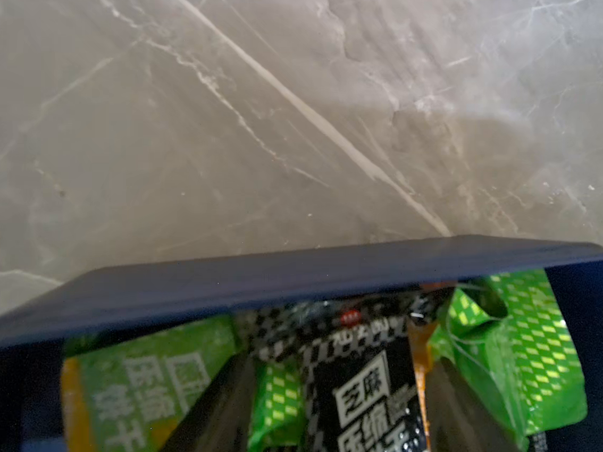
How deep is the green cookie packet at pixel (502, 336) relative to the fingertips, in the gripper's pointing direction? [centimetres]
1.6 cm
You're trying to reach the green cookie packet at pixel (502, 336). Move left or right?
right
